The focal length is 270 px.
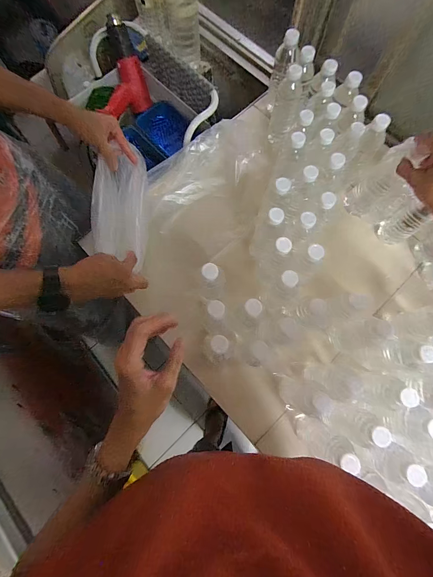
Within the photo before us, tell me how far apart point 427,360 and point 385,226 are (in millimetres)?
357

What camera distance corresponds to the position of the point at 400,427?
437 mm

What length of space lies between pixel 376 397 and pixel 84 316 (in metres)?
0.743

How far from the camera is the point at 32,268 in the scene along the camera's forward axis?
0.524 meters

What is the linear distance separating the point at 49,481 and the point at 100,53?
110.4cm

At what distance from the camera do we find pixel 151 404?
295mm

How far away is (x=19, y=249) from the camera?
1.622 ft

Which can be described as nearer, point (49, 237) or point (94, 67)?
point (49, 237)

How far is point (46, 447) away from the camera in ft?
2.011

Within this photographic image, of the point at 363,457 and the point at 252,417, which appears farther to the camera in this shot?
the point at 252,417

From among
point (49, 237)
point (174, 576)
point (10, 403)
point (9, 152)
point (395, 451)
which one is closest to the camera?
point (174, 576)

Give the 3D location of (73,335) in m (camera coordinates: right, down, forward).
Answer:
(-0.505, 0.166, 0.946)

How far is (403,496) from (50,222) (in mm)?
766

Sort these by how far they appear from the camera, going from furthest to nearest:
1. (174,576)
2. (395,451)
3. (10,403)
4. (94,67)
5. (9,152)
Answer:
(94,67), (10,403), (9,152), (395,451), (174,576)

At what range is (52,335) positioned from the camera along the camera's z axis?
35.05 inches

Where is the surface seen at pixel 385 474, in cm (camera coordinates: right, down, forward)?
(25.5, 28.0, 40.5)

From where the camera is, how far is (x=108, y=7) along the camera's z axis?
0.943m

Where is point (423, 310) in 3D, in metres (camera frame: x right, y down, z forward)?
(0.415, 0.044, 0.538)

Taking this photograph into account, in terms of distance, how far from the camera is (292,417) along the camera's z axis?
0.537 metres

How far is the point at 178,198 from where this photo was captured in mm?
652

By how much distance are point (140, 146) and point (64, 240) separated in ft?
1.384

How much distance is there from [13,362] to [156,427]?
779 mm
